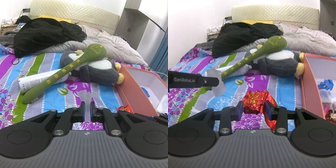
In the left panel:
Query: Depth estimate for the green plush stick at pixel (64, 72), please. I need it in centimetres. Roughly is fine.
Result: 37 centimetres
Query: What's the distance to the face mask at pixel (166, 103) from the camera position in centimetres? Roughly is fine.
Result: 34 centimetres
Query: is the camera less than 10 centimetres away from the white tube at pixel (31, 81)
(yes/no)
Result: No
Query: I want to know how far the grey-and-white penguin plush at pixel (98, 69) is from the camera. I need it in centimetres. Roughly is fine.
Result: 42 centimetres
